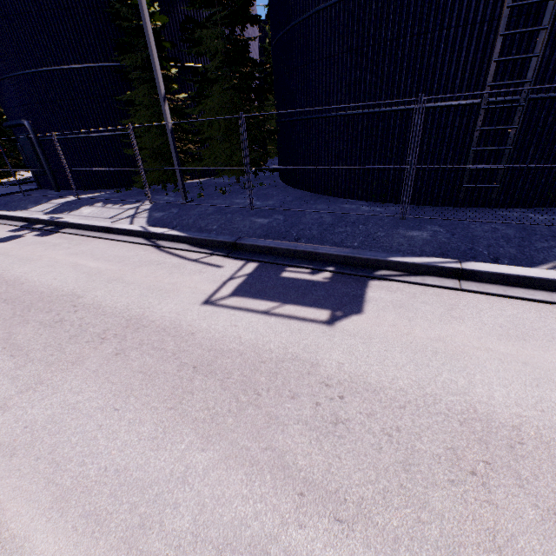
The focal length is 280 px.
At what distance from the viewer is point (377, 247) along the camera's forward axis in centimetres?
730

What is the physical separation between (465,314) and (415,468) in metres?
2.79

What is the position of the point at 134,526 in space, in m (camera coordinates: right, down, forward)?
(-1.18, 2.03, 2.28)

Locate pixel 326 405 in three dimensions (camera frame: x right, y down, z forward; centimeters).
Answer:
(54, 144, 314)

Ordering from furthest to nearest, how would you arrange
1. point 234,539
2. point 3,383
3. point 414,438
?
point 3,383, point 414,438, point 234,539

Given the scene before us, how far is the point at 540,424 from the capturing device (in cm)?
280

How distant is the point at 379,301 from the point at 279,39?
41.7 ft

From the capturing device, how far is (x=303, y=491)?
7.93ft

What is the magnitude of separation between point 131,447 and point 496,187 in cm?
1056

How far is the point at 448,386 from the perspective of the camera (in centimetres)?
326

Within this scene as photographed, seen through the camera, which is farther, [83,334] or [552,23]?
[552,23]

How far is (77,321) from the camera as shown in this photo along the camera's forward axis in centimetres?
491

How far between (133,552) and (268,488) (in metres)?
1.10

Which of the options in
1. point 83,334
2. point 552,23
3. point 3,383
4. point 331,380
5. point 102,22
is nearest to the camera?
point 331,380

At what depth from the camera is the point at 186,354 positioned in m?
4.02

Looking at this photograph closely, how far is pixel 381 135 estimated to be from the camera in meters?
9.29

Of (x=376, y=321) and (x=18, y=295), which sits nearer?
(x=376, y=321)

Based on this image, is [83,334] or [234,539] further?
[83,334]

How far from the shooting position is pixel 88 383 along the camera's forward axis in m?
3.64

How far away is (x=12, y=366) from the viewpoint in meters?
4.02

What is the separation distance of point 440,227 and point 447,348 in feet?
16.3

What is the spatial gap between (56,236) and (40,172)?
39.6 ft

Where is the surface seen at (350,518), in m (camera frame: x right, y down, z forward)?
(0.58, 1.93, 2.23)
